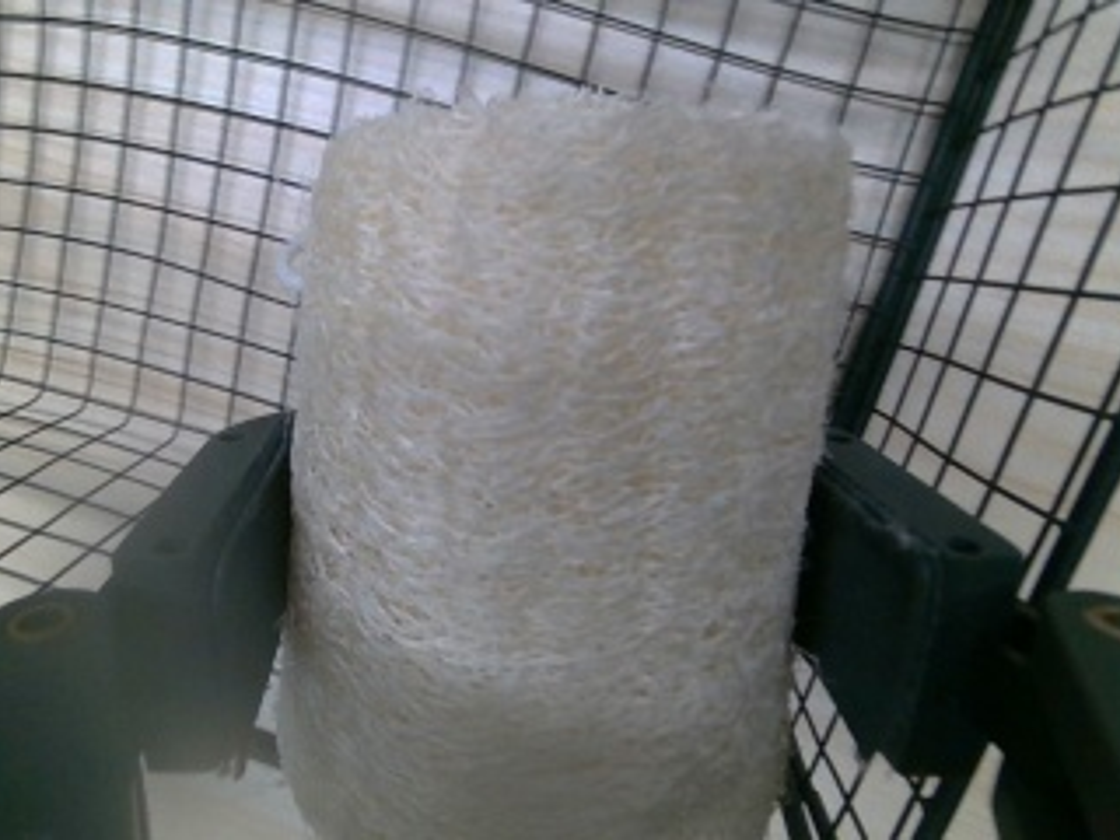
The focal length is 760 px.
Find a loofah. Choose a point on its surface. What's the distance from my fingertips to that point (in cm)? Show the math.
Where the fingertips would meet: pixel (517, 463), depth: about 11.2 cm
Loofah: pixel (554, 474), depth: about 6.8 cm
Ahead = object depth - fingertip depth = 6.8 - 11.2 = -4.4 cm
Right of the fingertips: about 0.0 cm
Down from the fingertips: about -0.2 cm
Straight-line distance = sqrt(ahead^2 + right^2 + down^2) = sqrt((-4.4)^2 + 0.0^2 + (-0.2)^2) = 4.4 cm
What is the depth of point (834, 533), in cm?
8.1
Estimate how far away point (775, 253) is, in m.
0.07
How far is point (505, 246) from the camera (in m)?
0.06
